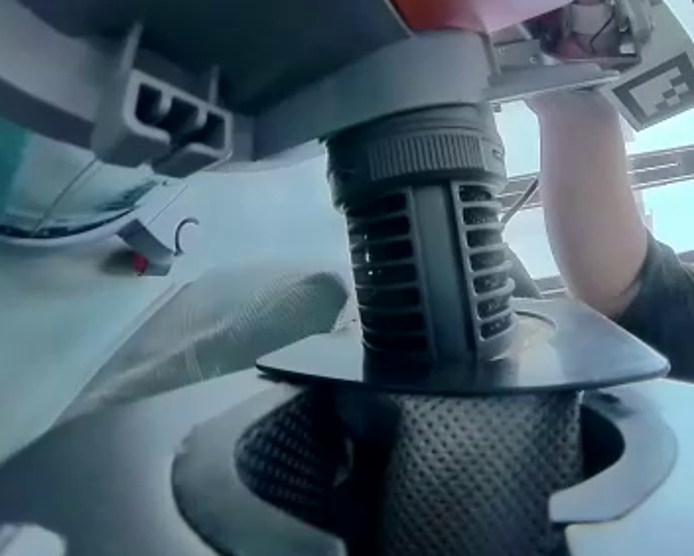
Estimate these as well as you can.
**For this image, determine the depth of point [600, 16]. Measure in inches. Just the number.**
3.2

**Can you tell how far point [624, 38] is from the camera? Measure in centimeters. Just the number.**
8.3

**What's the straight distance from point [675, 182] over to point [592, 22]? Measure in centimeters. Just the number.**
248.8

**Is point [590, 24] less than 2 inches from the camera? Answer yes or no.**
No

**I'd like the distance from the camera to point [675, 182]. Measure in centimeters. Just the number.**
122.1

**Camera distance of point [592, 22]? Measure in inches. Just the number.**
3.5

